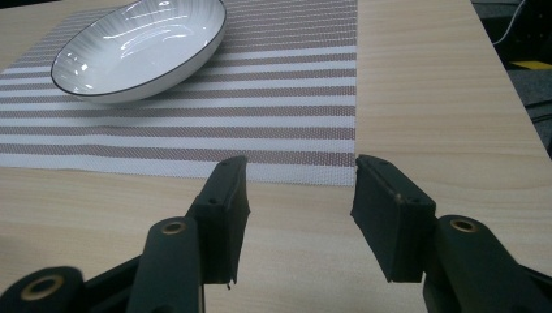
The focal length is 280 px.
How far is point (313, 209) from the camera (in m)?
0.173
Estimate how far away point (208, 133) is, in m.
0.229
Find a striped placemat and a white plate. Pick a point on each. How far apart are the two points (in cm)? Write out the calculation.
Striped placemat: pixel (263, 107), depth ≈ 23.6 cm
White plate: pixel (138, 51), depth ≈ 32.9 cm
Offset in the image plane ≈ 17.1 cm
Depth offset = 32.9 - 23.6 = 9.3 cm
Distance = √(offset in the image plane² + depth offset²) = √(17.1² + 9.3²) = 19.5 cm
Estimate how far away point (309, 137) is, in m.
0.207
